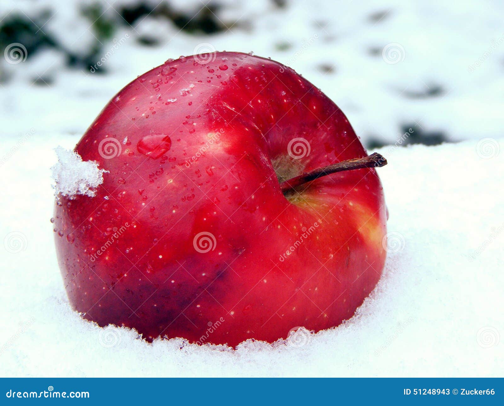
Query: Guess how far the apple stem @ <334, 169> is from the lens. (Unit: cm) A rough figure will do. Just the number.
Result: 19
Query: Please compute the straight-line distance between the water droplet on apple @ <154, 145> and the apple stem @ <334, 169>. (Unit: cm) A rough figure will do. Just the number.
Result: 4
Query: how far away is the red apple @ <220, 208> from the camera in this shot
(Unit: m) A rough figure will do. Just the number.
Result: 0.17
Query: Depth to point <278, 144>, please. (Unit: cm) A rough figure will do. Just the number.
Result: 19
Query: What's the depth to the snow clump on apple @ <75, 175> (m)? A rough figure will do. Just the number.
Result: 0.18
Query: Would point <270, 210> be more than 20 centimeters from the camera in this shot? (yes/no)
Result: No.
